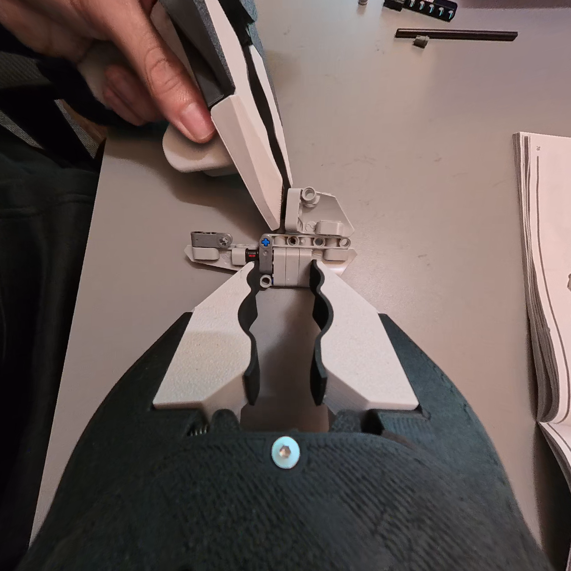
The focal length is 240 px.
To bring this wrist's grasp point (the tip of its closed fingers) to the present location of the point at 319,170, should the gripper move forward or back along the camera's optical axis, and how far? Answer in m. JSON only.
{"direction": "forward", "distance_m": 0.019}

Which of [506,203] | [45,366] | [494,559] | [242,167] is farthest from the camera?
[506,203]

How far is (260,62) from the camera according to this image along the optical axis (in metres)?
0.14

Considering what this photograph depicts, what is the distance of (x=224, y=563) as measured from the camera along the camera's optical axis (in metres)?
0.04

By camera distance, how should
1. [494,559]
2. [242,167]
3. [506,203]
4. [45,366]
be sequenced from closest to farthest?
[494,559] → [242,167] → [45,366] → [506,203]

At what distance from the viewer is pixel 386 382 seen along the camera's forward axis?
0.223 ft

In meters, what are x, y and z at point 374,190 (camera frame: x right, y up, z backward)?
(0.063, 0.067, -0.169)

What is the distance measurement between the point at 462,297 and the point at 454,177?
0.285 feet

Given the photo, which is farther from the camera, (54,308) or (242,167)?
(54,308)

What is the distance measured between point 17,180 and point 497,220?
33.1 centimetres

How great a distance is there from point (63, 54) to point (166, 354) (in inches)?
6.88

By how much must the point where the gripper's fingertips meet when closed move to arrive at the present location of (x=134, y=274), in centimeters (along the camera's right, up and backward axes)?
(-9.8, -0.8, -0.3)

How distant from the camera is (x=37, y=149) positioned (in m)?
0.21

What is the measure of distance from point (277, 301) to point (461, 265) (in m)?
0.12

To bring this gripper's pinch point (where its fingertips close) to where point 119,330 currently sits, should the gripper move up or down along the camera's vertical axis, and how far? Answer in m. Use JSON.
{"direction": "down", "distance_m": 0.042}

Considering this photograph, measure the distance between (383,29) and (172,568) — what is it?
31.2cm

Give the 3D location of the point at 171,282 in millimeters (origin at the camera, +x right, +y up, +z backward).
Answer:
(-74, 2, -155)

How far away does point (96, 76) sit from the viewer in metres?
0.13

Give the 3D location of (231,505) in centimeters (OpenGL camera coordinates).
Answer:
(-1.0, -3.9, -4.3)

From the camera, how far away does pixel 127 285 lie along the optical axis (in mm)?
155

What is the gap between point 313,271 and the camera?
125 millimetres

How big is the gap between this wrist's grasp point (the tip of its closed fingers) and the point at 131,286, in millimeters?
101

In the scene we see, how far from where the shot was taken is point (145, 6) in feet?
0.33

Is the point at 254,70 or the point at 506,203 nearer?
the point at 254,70

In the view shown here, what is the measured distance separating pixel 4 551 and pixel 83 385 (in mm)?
95

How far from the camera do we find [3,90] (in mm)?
233

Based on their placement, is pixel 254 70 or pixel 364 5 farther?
pixel 364 5
